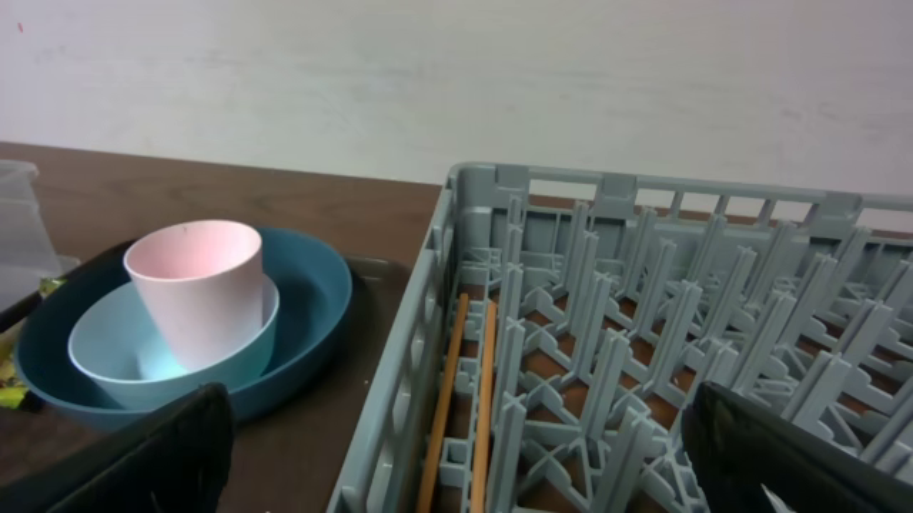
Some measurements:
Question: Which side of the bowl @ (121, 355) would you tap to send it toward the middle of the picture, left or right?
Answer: Left

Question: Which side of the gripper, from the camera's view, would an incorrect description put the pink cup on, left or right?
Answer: Right

